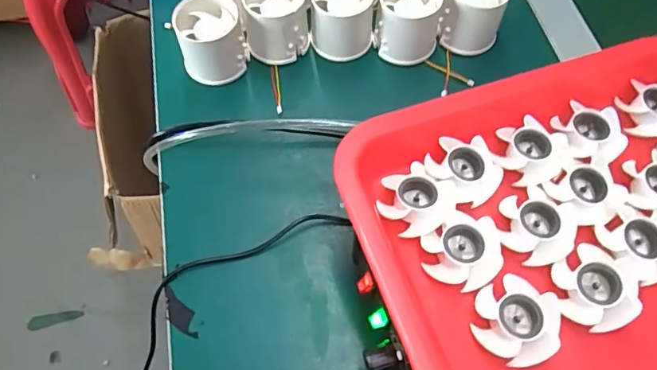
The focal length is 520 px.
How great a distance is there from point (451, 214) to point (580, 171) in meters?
0.081

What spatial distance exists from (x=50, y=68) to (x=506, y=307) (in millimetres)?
1508

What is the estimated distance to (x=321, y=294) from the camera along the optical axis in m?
0.357

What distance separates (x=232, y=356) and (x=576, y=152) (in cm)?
25.4

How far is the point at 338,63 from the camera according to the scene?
462 millimetres

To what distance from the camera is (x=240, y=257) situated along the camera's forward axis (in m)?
0.367

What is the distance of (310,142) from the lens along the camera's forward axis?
41.5 cm

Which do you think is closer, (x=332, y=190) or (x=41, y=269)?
(x=332, y=190)

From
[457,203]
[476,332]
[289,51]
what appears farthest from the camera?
[289,51]

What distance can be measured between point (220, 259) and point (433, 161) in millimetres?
163

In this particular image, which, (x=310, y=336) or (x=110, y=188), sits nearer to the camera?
(x=310, y=336)

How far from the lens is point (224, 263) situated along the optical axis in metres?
0.365

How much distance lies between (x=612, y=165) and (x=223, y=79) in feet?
0.986

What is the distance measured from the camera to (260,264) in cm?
36.6

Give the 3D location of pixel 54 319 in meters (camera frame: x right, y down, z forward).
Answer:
(-0.560, 0.275, 1.063)

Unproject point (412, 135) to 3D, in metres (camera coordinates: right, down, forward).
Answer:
(0.051, -0.030, 0.315)

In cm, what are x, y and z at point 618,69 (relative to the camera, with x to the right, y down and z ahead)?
(18.9, -7.5, 33.7)

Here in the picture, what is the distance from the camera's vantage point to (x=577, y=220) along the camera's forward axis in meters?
0.297

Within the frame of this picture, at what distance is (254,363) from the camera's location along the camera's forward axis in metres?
0.335

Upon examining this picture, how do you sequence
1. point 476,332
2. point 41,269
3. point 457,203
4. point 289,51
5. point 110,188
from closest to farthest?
1. point 476,332
2. point 457,203
3. point 289,51
4. point 110,188
5. point 41,269

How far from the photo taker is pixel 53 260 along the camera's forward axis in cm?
115.9

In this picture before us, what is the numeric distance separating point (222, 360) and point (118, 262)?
604mm

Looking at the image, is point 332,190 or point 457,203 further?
point 332,190
